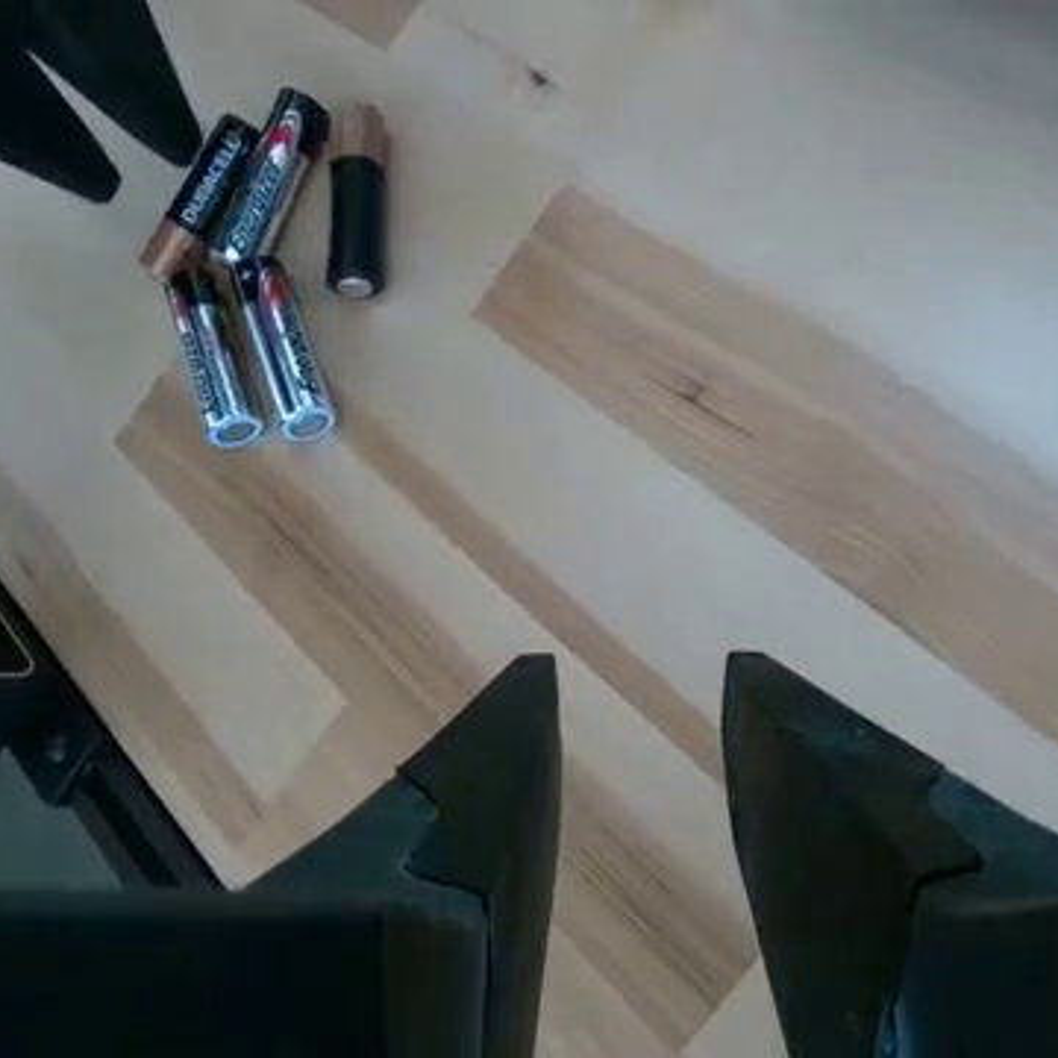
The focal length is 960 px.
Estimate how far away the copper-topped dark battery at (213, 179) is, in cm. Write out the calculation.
Actual size: about 4.8 cm
Edge pixels: (158, 279), (245, 123)
Apparent size = sqrt((245 - 158)^2 + (279 - 123)^2) = 179 px
Depth = focal length * actual size / apparent size = 960 * 4.8 / 179 = 25.7 cm
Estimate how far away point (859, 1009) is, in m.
0.070
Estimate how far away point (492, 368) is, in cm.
22.2
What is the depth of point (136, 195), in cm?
28.6
